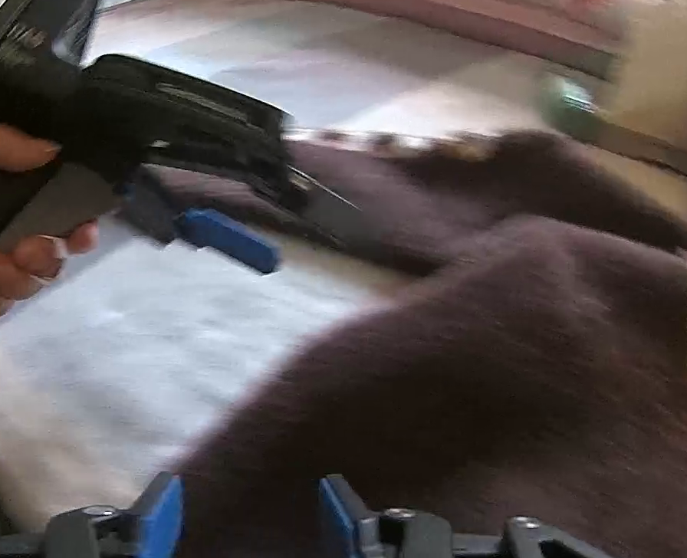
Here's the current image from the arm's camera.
What distance is the spot at pixel (476, 557) from the camera at? Report lengths in millimeters. Answer: about 86 mm
How far is the spot at pixel (393, 372) from where the picture was taken? Report lengths in millimeters. Answer: about 267 mm
Range to the spot at pixel (238, 27)? Report lengths in millimeters. Answer: about 939 mm
How far does the spot at pixel (657, 14) lie from the point of view of this shot? Report lengths in millimeters. Answer: about 587 mm
Camera-to-spot at pixel (626, 278) range? Report lengths in millimeters. Answer: about 310 mm
Give me the direct distance from the spot at pixel (238, 27) to the spot at pixel (626, 278). Report lengths in millimeters. Answer: about 838 mm
Measure the straight-line distance from the spot at pixel (476, 557) to the spot at pixel (60, 150). Report lengths in millimeters. Answer: about 189 mm
Of the spot at pixel (628, 88) and the spot at pixel (60, 150), which one is farther from the camera? Answer: the spot at pixel (628, 88)
